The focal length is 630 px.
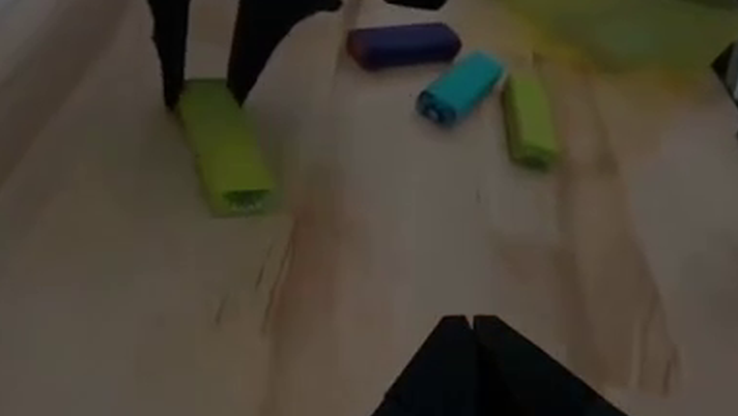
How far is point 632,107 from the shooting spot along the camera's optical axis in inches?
17.78

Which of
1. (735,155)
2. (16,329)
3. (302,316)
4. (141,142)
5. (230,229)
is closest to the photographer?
(16,329)

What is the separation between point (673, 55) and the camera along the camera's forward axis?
47.8 cm

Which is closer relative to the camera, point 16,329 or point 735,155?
point 16,329

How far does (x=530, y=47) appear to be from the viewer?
1.547ft

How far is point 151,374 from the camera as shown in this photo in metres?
0.208

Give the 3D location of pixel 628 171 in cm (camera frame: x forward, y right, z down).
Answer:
(38.7, 16.5, -2.3)

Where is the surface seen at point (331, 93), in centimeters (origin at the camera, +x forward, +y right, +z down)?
(35.2, -2.0, -6.3)

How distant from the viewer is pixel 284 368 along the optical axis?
0.731ft

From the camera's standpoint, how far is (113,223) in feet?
0.812

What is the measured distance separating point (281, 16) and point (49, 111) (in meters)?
0.108

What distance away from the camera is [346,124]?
0.336m

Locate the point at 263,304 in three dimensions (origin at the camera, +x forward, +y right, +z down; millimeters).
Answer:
(240, -39, 37)

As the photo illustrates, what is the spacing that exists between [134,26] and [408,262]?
0.197 meters

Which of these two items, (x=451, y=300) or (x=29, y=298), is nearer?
(x=29, y=298)

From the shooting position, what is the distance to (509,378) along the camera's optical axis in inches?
3.02

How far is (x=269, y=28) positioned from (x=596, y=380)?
21.0 centimetres

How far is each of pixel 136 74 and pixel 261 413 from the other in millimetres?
187

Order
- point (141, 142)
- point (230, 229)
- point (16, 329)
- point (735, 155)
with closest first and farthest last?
1. point (16, 329)
2. point (230, 229)
3. point (141, 142)
4. point (735, 155)

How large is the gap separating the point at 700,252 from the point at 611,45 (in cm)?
18.7

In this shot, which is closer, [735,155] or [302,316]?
[302,316]

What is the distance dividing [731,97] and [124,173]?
0.496 metres

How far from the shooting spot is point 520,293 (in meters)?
0.282
